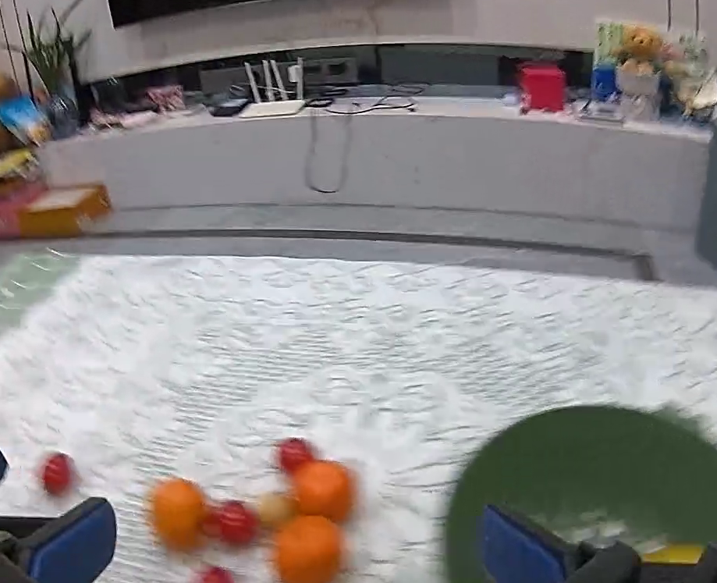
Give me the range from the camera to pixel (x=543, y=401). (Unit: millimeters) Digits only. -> 459
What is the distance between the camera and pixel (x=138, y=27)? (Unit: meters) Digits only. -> 1.988
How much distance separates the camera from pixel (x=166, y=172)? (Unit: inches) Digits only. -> 79.0
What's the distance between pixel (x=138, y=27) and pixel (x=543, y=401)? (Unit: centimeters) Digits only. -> 213.2
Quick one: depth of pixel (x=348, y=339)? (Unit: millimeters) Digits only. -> 550
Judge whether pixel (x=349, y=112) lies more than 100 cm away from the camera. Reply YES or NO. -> YES
